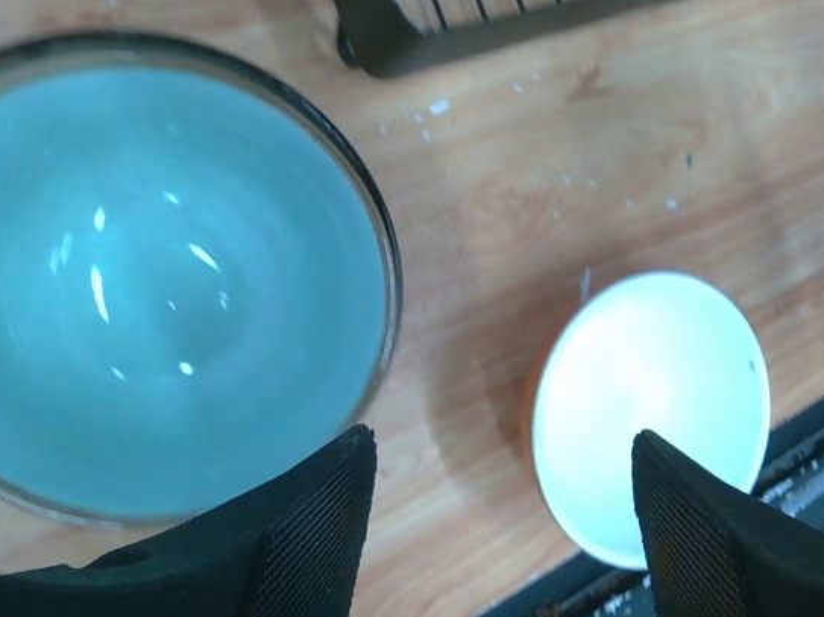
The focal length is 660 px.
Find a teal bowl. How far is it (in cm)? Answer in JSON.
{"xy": [125, 276], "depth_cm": 19.2}
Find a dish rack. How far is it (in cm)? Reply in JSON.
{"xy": [383, 38], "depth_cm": 21.3}
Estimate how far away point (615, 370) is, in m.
0.289
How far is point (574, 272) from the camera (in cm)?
30.3
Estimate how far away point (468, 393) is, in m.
0.284
